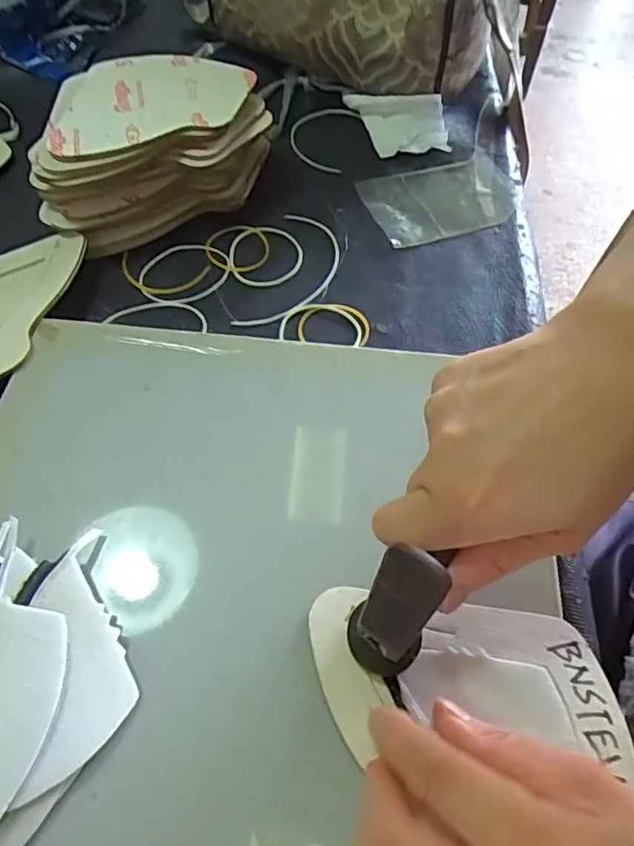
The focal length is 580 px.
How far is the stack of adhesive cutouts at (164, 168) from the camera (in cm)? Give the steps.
Endpoints: (27, 155), (267, 155)
Actual size ≈ 17.0 cm
Size in the image = 267 − 27 = 240 px
Distance from the camera = focal length × actual size / size in the image = 580 × 17.0 / 240 = 41.1 cm
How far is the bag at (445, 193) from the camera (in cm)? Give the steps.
Endpoints: (373, 219), (513, 180)
Actual size ≈ 10.8 cm
Size in the image = √((513 − 373)² + (219 − 180)²) = 145 px
Distance from the camera = focal length × actual size / size in the image = 580 × 10.8 / 145 = 43.2 cm
